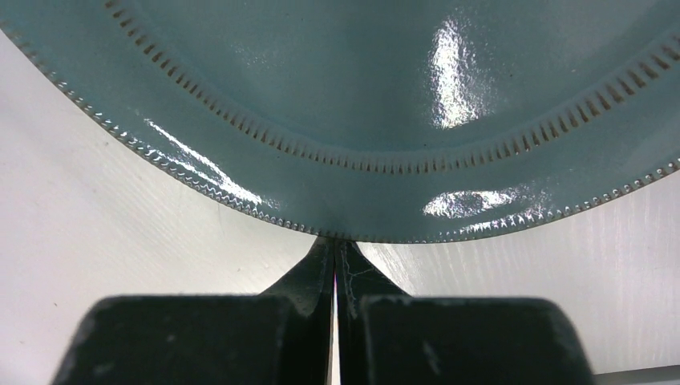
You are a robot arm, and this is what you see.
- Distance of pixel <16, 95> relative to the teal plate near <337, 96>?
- ~4.6in
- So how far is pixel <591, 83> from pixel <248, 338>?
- ~4.6in
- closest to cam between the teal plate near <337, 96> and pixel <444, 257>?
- the teal plate near <337, 96>
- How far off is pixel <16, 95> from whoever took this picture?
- ~4.9in
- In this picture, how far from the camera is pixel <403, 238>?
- ~4.9in
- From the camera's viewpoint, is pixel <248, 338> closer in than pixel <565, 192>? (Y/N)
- Y
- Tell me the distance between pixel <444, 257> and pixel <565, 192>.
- ~2.3in
